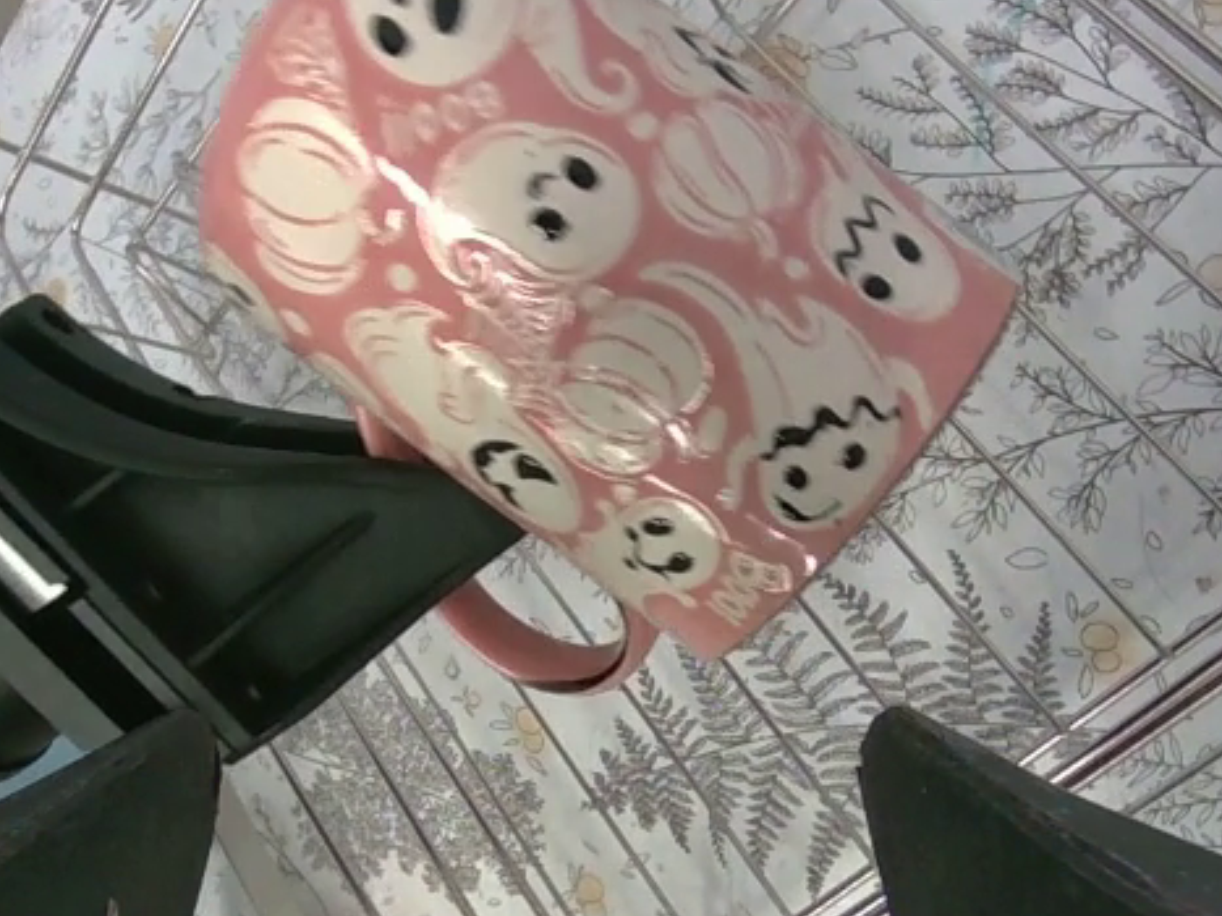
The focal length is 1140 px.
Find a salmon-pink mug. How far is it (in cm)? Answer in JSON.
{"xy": [629, 302], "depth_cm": 16.1}
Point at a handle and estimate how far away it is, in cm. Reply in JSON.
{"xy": [553, 663], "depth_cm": 25.0}
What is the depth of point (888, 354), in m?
0.162
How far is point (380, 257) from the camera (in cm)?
16.9
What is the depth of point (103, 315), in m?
0.521
